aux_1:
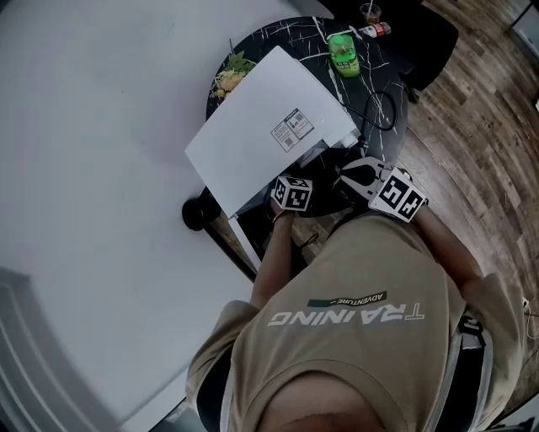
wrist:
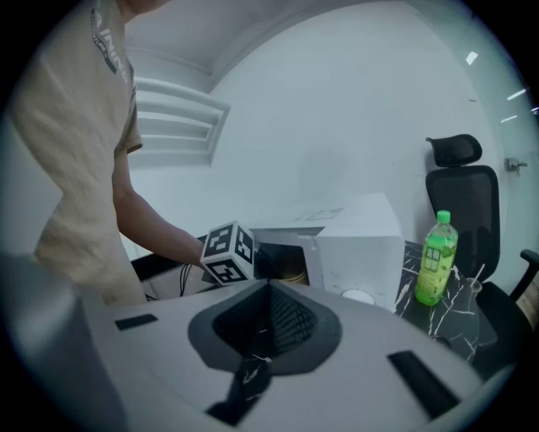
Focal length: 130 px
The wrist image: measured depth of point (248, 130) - 936 millimetres
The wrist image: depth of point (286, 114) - 745 millimetres
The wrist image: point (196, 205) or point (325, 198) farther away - point (196, 205)
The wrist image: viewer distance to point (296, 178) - 832 millimetres
